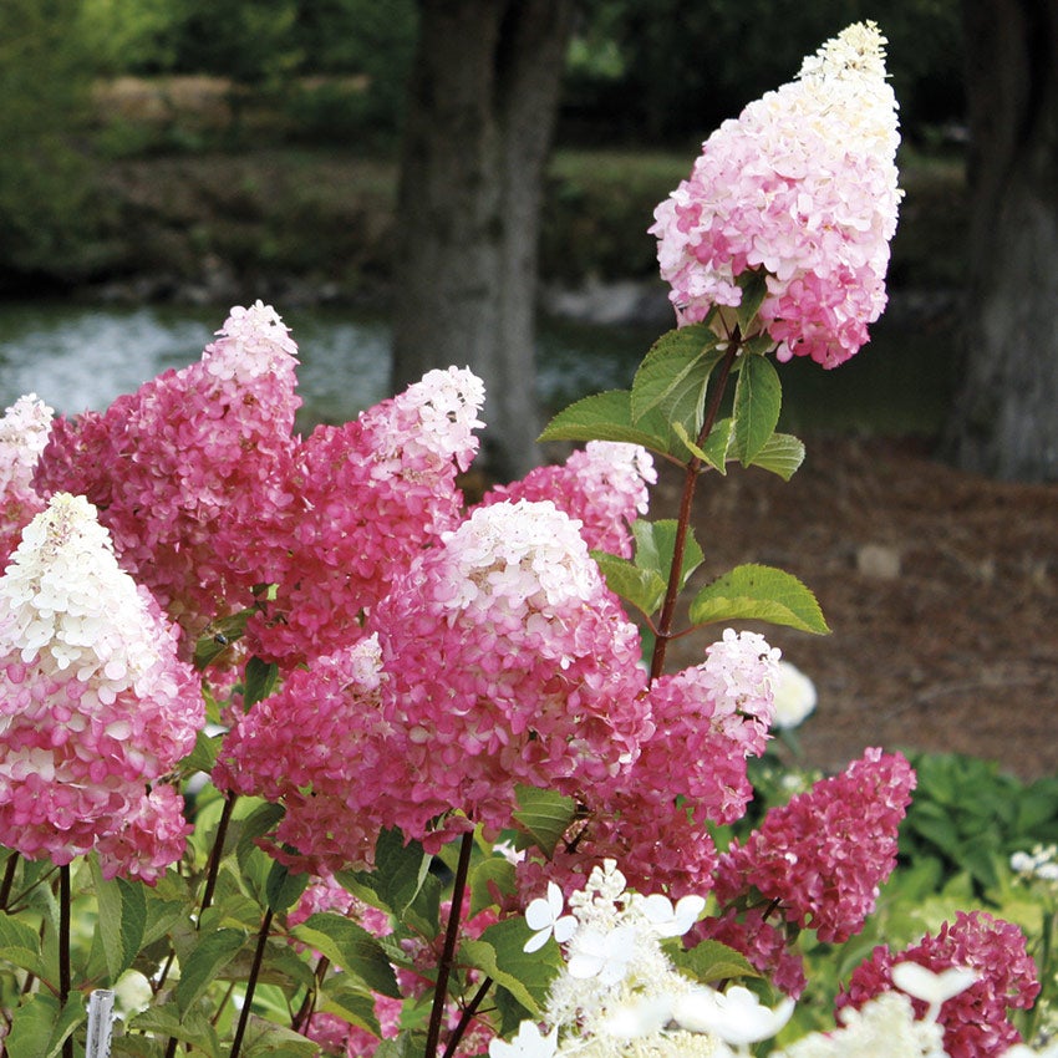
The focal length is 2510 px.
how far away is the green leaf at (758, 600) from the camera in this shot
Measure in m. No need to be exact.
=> 1.5 m
